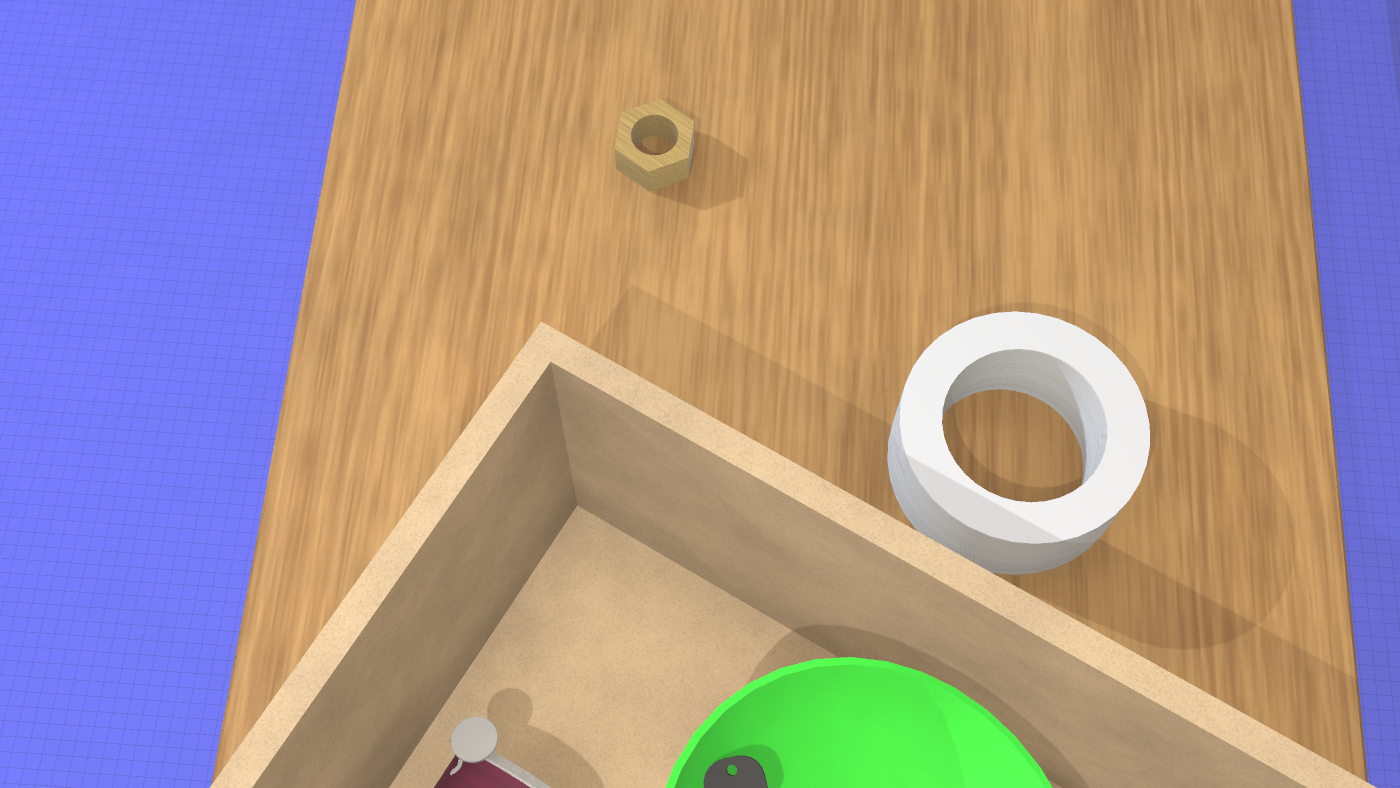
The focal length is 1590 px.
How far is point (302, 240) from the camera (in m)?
1.76
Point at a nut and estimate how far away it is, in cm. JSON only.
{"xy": [648, 126], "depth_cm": 83.7}
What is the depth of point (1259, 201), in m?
0.83
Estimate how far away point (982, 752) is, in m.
0.63
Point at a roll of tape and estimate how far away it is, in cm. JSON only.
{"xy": [1044, 375], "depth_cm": 76.6}
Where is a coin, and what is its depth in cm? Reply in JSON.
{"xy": [474, 739], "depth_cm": 65.6}
